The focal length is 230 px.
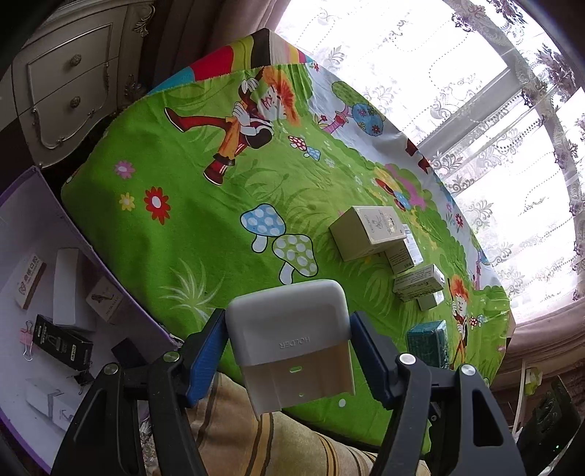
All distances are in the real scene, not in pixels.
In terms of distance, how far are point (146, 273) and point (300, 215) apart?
7.38 inches

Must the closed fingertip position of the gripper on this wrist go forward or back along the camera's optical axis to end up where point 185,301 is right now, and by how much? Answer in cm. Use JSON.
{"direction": "forward", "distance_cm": 4.5}

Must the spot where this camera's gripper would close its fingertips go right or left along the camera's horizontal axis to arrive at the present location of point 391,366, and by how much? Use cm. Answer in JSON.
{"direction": "right", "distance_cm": 3.9}

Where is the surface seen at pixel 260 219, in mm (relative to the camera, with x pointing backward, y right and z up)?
(-246, -31, 37)

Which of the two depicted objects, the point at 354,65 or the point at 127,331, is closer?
the point at 127,331

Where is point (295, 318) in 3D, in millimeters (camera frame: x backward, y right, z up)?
(-105, 3, -31)

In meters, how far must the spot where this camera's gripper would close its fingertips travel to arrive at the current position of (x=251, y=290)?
0.085

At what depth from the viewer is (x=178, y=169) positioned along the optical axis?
206 millimetres

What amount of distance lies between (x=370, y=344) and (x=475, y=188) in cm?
70.8

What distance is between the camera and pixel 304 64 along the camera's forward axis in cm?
36.6

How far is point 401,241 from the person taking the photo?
0.996 feet

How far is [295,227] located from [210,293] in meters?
0.127

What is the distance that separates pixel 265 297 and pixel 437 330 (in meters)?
0.134

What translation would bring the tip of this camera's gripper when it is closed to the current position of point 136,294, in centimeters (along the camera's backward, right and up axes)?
(-2.6, -12.7, 0.0)

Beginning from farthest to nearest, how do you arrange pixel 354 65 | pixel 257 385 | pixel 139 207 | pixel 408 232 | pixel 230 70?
pixel 354 65 > pixel 408 232 > pixel 230 70 > pixel 139 207 > pixel 257 385

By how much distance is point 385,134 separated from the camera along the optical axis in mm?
488

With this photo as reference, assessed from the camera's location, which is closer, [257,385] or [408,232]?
[257,385]

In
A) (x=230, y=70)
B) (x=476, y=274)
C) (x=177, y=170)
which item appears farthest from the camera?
(x=476, y=274)

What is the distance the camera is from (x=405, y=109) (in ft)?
1.603

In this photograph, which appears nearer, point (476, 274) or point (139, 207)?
point (139, 207)

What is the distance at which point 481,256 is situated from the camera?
542 millimetres

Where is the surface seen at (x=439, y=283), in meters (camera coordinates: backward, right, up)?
(-0.247, 0.198, -0.039)

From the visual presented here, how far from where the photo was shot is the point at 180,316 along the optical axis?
169mm

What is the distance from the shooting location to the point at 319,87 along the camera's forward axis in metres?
0.425

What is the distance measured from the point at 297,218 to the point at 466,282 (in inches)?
21.03

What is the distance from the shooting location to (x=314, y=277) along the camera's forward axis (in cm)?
24.8

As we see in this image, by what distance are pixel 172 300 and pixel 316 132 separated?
1.252ft
